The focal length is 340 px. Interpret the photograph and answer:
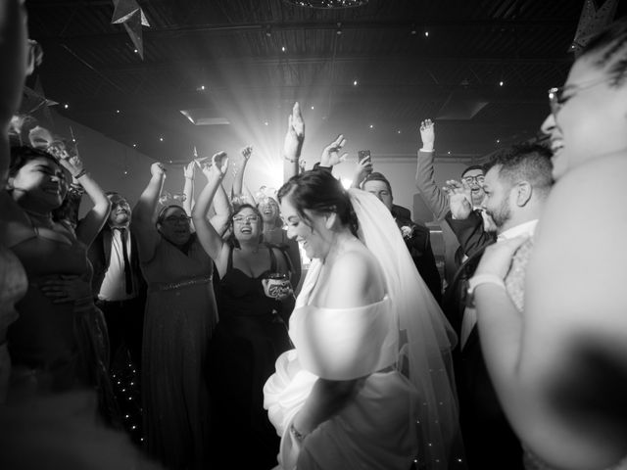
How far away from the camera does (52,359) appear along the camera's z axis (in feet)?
5.69

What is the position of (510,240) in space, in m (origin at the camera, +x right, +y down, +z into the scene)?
(0.54, 0.01, 0.93)

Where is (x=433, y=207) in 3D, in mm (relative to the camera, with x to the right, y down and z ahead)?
(1214, -282, 3400)

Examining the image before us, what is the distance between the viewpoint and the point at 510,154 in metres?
1.67

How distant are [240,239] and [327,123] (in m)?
8.37

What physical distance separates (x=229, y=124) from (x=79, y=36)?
17.1 ft

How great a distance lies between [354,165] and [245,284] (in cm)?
1168

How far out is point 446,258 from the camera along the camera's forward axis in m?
3.34

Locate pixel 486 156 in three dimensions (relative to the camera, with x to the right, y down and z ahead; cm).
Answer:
(676, -308, 1314)

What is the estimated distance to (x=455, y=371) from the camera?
208cm

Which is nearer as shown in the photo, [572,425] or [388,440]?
[572,425]

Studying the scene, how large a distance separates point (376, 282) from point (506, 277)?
59 cm

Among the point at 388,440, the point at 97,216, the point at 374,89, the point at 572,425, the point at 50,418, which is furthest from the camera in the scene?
the point at 374,89

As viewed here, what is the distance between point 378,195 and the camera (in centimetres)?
316

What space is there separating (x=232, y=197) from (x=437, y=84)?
19.7 ft

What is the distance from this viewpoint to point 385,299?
1.54 meters

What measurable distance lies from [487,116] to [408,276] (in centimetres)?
1014

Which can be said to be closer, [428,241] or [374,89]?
[428,241]

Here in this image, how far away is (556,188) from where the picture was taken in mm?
586

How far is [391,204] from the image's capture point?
339cm

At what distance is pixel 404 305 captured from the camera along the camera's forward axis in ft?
5.58

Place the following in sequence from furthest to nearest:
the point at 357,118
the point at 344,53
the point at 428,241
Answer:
the point at 357,118 → the point at 344,53 → the point at 428,241

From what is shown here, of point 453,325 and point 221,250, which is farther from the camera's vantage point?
point 221,250
